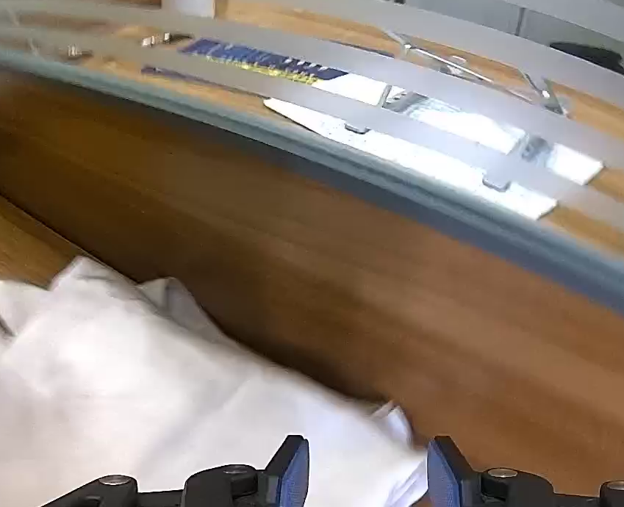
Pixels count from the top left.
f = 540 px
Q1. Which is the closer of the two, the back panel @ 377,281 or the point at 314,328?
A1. the back panel @ 377,281

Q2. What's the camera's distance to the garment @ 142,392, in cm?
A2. 26.1 centimeters

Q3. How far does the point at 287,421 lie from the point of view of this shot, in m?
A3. 0.245 meters

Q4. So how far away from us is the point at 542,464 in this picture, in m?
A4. 0.232 meters

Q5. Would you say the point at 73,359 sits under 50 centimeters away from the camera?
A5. yep

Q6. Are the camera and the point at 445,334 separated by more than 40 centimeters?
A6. nope

